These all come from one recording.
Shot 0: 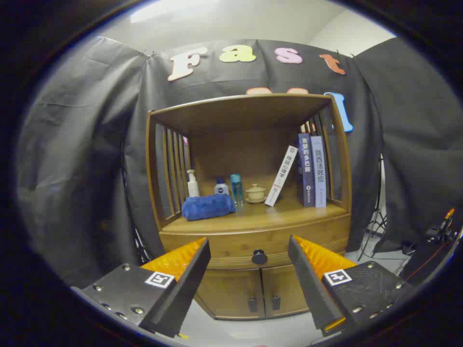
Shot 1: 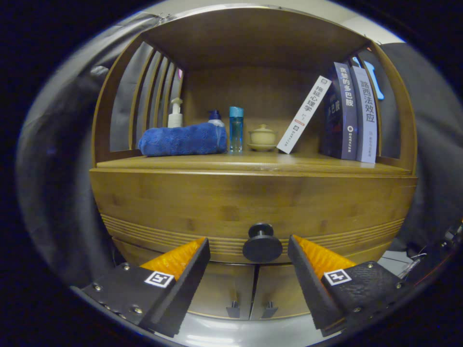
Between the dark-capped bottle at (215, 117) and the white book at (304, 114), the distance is 26 cm.
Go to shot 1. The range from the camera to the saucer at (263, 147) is 39 cm.
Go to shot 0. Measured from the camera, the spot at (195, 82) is 77 cm away.
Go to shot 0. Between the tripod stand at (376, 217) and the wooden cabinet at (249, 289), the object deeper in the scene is the tripod stand.
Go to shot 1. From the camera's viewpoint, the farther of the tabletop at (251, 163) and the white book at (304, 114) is the white book.
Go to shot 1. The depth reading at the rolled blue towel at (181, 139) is 27 cm.
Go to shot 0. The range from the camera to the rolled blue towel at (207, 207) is 48 cm.
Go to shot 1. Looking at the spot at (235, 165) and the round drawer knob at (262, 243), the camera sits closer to the round drawer knob at (262, 243).
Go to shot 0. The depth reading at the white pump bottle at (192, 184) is 65 cm.
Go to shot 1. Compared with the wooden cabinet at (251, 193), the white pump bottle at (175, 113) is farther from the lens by 27 cm.
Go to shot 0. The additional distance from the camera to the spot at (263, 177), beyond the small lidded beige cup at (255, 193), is 11 cm.
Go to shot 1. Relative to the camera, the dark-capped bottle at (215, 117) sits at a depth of 45 cm.
